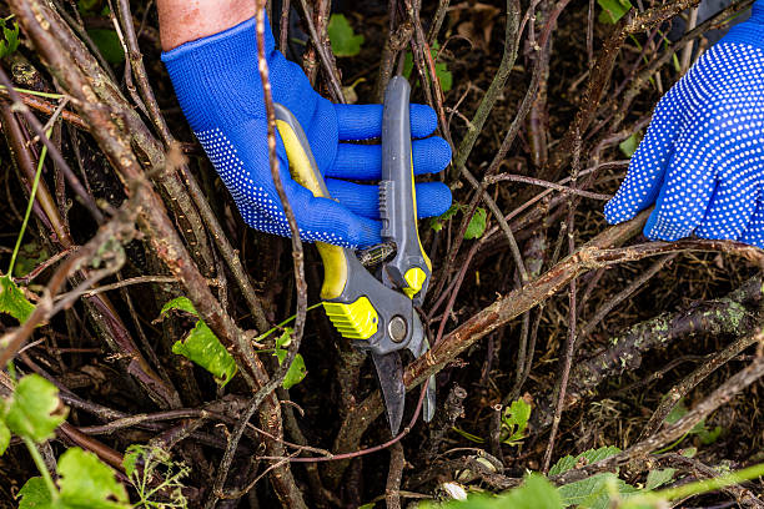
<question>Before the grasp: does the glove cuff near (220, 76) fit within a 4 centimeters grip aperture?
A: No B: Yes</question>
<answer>A</answer>
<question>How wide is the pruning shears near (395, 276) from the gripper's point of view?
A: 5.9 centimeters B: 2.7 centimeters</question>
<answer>A</answer>
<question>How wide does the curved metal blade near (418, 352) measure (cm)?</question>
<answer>1.5 centimeters</answer>
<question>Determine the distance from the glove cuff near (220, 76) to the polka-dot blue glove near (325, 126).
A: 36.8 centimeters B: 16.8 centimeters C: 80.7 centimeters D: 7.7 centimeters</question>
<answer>D</answer>
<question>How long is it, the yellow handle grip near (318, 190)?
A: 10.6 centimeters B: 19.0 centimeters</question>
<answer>A</answer>
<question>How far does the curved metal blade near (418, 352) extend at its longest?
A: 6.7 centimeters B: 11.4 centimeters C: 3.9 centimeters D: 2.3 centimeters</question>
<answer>A</answer>
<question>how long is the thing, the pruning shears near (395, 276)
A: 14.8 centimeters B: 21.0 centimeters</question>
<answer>B</answer>
